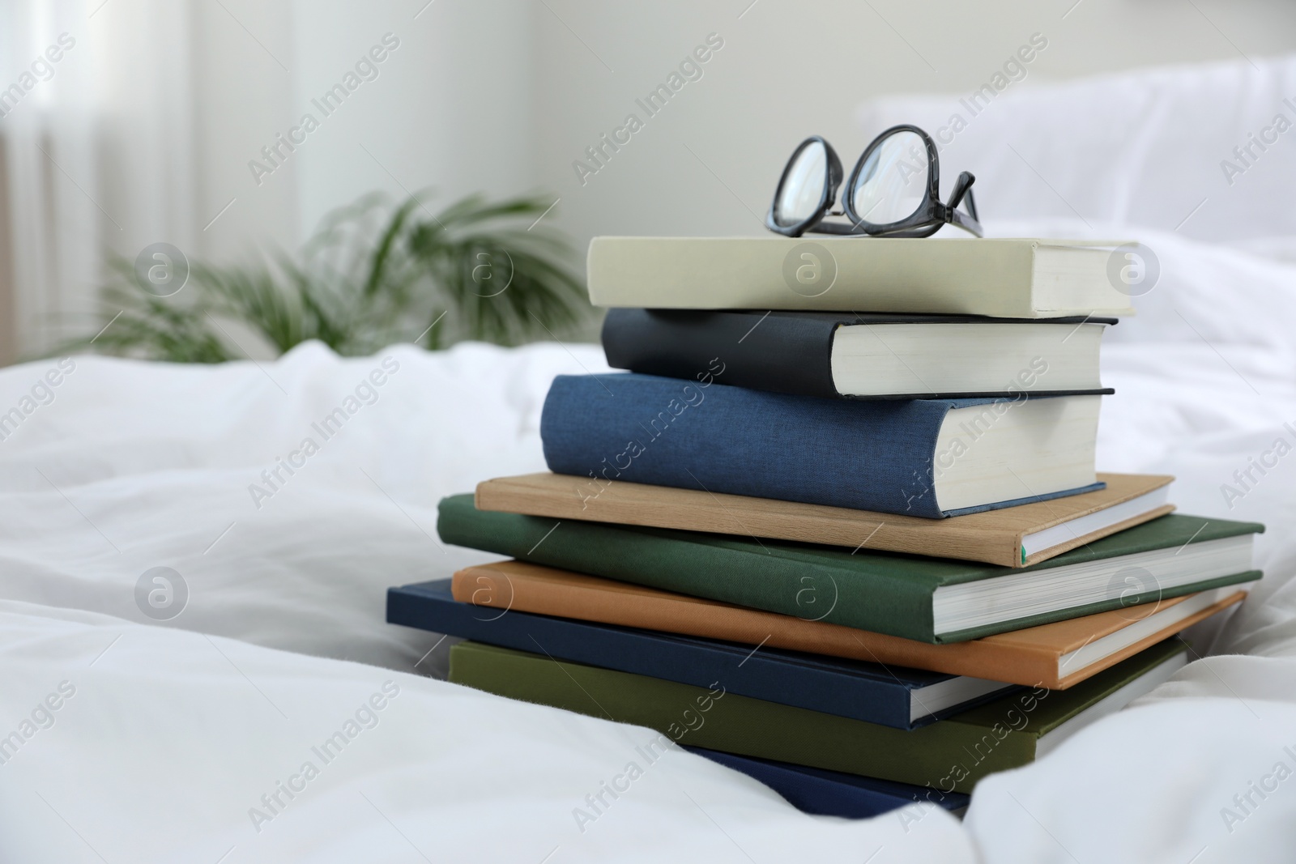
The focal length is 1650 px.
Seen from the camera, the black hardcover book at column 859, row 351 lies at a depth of 494 millimetres.
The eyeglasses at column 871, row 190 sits 579 millimetres from the camera.
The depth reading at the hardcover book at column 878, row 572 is 465 millimetres.
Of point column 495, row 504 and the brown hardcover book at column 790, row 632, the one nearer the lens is the brown hardcover book at column 790, row 632.
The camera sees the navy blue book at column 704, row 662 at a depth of 498 millimetres.
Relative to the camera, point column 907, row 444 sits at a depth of 490 millimetres.
